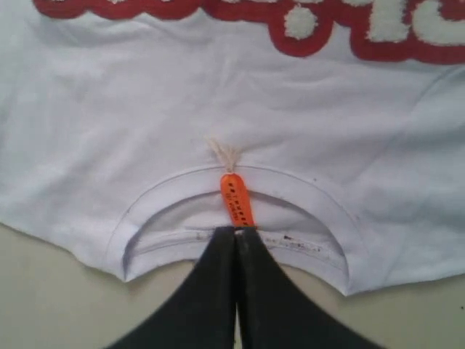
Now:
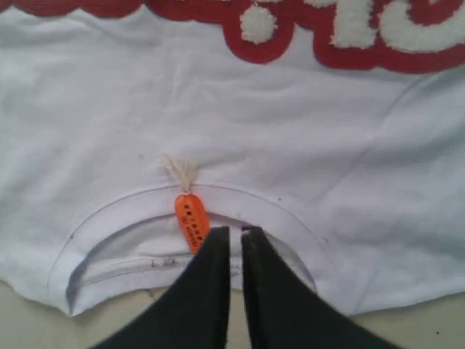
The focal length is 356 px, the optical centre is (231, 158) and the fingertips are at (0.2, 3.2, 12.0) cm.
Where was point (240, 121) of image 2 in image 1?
[281, 109]
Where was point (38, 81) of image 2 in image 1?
[107, 75]
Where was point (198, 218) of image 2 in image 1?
[240, 196]
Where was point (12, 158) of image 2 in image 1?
[80, 141]
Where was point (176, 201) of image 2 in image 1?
[222, 179]
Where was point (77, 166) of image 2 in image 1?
[135, 148]
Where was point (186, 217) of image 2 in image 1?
[230, 193]
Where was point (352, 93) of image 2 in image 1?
[385, 83]
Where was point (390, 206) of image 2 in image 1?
[419, 187]
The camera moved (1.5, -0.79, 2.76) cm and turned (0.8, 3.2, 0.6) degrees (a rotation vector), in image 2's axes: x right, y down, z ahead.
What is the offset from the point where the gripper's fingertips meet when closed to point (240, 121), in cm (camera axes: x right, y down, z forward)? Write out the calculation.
In image 1: (281, 109)
Lens distortion: small
With the camera's turn undone = (281, 109) rotated by (-0.8, -3.2, -0.6) degrees = (260, 114)
Shift in x = 260 - 240 = 20 px
Pixels from centre = 260 - 231 = 29 px
Depth = (focal length · move right - pixels from centre · move ahead) / shift = (356 · 1.5 - 29 · 2.76) / 20 = (534 - 80.04) / 20 = 453.96 / 20 = 22.7 cm
Right of the camera = (x - centre x) · depth / focal length = (240 - 231) · 22.7 / 356 = 0.6 cm
Down from the camera = (y - centre y) · depth / focal length = (121 - 158) · 22.7 / 356 = -2.4 cm
Offset = (right, down, depth) - fingertips = (0.6, -2.4, 22.7) - (0.2, 3.2, 12.0) = (0.4, -5.6, 10.7) cm
Is that point where the fingertips would close? no
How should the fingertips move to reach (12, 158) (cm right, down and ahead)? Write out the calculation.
In image 1: (80, 141)
Lens distortion: small
With the camera's turn undone = (80, 141) rotated by (-0.8, -3.2, -0.6) degrees = (56, 147)
Shift in x = 56 - 12 = 44 px
Pixels from centre = 56 - 231 = -175 px
Depth = (focal length · move right - pixels from centre · move ahead) / shift = (356 · 1.5 - (-175) · 2.76) / 44 = (534 - (-483)) / 44 = 1017 / 44 = 23.1 cm
Right of the camera ≈ -13.9 cm
Down from the camera ≈ 0.0 cm
Offset = (right, down, depth) - fingertips = (-13.9, 0.0, 23.1) - (0.2, 3.2, 12.0) = (-14.1, -3.2, 11.1) cm
Is that point where the fingertips would close? no
